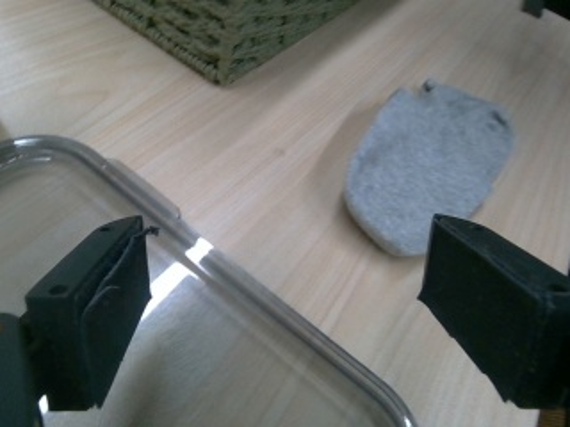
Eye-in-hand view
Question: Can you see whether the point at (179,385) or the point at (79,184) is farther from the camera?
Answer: the point at (79,184)

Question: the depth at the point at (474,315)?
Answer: 8.5cm

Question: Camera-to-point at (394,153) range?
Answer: 21.8cm

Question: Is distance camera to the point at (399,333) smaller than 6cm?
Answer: no

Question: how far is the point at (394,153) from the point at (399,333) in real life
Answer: 10.1cm

